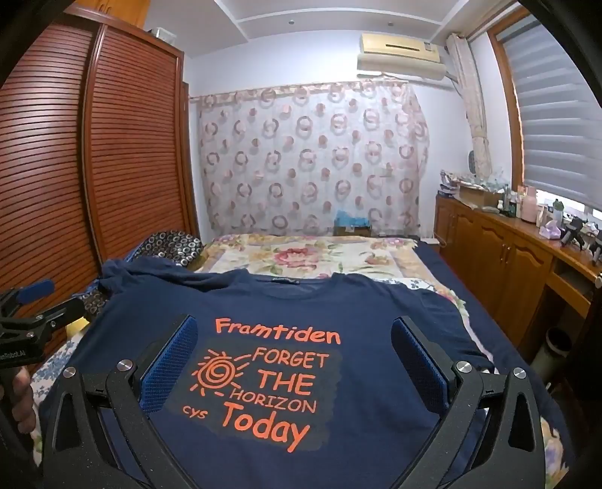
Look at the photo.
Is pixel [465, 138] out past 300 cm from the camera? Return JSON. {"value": false}
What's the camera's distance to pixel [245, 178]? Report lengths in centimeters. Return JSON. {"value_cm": 216.2}
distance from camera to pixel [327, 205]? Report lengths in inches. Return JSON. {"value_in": 85.5}
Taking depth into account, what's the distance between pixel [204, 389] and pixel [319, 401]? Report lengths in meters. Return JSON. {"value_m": 0.137}
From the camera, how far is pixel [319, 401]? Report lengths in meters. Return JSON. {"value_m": 0.215}
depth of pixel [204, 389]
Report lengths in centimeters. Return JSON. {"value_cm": 22.8}
